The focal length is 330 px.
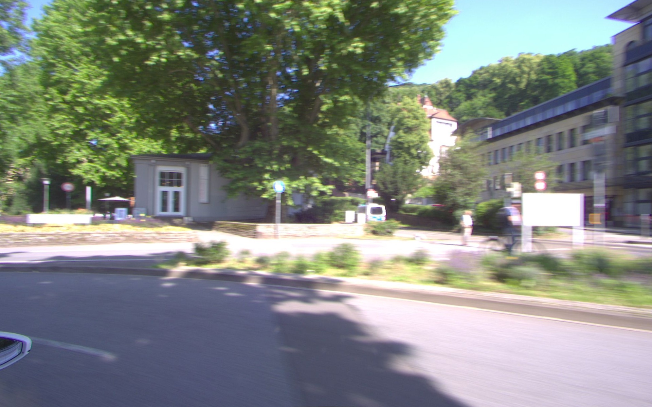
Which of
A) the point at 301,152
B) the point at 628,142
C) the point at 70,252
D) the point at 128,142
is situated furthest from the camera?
the point at 128,142

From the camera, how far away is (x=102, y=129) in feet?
142

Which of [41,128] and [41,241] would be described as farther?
[41,128]

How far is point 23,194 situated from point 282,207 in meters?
64.1

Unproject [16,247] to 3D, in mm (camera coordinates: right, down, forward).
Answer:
(-12413, 1452, 13351)

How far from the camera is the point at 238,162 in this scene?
1042 inches

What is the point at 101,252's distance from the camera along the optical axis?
37.4 feet

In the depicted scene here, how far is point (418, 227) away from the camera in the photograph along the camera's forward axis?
35444mm

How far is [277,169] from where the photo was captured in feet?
74.1

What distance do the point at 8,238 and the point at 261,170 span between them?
1244cm

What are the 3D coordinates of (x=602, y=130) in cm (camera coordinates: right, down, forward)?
(784, -218, 948)

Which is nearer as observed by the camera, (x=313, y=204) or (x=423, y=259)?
(x=423, y=259)

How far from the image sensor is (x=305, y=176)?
23.5 metres

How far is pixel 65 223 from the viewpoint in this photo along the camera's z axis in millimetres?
16643

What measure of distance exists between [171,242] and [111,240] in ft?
8.65

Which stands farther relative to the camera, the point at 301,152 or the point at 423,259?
the point at 301,152

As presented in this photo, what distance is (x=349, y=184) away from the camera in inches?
3132

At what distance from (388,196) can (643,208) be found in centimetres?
2321

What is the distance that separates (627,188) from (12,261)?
125 ft

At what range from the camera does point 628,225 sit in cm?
2757

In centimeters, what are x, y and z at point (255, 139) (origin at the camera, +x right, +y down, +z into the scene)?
(-531, -505, 2487)

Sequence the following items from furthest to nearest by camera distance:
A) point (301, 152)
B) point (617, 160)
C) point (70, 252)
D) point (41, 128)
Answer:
point (41, 128) > point (617, 160) > point (301, 152) > point (70, 252)

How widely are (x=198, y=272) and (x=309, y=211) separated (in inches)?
715
